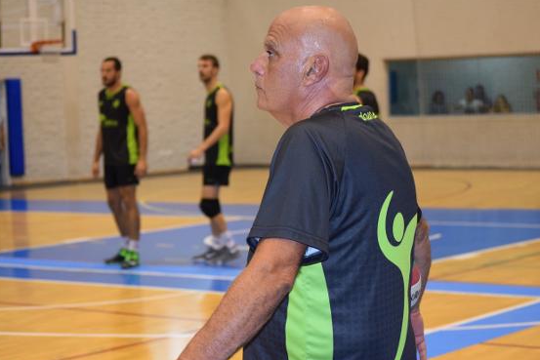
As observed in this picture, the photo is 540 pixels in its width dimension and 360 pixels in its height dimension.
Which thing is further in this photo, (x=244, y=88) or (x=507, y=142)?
(x=244, y=88)

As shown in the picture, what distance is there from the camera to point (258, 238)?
2385 millimetres

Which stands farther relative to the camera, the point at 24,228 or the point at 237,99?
the point at 237,99

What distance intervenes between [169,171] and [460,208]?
10588mm

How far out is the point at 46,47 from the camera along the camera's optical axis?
679 inches

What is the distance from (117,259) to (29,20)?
7979mm

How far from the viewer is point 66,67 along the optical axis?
22.5 metres

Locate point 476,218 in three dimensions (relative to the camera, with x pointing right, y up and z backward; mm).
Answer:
(2723, -503, -14047)

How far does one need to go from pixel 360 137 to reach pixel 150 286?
23.6 ft

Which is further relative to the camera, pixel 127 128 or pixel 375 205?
pixel 127 128

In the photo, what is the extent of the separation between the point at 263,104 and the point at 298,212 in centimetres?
41

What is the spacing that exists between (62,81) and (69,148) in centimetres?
146

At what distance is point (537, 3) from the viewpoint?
18113 millimetres

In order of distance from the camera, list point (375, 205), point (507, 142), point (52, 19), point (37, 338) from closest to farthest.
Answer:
point (375, 205)
point (37, 338)
point (52, 19)
point (507, 142)

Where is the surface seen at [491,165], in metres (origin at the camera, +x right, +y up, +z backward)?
(4.64, 0.31, -22.27)

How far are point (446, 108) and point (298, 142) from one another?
20672mm

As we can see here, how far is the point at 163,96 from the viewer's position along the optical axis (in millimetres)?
24479

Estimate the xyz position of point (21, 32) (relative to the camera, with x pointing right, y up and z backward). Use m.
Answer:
(-4.13, 2.46, -17.68)

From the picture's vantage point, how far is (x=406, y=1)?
22906mm

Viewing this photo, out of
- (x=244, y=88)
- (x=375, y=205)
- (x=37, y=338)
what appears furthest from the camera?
(x=244, y=88)

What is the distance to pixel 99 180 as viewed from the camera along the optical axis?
2299cm

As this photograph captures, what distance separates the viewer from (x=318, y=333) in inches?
97.0

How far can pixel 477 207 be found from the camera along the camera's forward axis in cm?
1533
